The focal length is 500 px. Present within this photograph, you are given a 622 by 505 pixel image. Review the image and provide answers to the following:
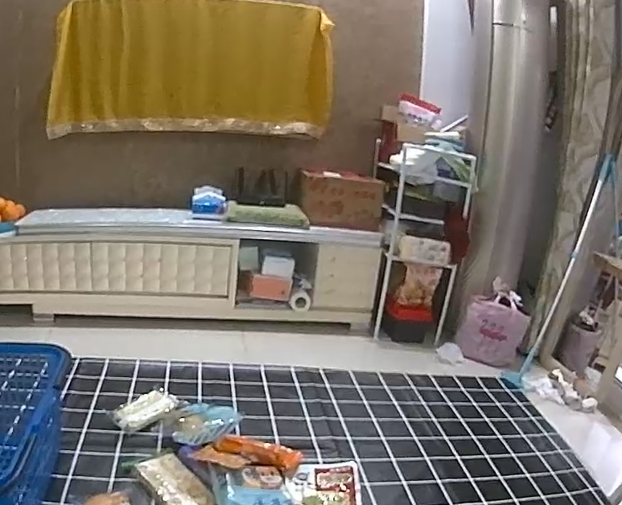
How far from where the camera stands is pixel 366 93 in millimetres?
2201

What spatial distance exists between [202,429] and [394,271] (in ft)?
5.244

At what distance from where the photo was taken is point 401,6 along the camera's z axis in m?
2.133

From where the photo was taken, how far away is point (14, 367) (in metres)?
0.491

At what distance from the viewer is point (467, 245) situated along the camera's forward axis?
2.022 meters

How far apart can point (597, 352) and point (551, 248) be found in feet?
2.701

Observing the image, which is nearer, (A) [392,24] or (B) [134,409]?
(B) [134,409]

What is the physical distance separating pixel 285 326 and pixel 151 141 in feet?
3.242

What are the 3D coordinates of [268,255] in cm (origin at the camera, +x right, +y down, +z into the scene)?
(-17.0, 1.2, 197.6)

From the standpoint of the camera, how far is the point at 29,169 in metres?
1.958

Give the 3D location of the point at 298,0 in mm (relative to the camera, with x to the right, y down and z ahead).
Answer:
(4, -1154, 2036)

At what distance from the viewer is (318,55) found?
2.041m

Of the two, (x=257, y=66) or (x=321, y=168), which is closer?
(x=257, y=66)

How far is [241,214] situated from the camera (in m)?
1.917

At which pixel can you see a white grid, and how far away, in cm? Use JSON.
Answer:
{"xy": [441, 473], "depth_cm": 58.6}

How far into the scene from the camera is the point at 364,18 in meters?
2.116

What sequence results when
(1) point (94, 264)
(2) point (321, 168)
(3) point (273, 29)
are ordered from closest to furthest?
(1) point (94, 264), (3) point (273, 29), (2) point (321, 168)

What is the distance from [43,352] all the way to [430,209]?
5.668 ft
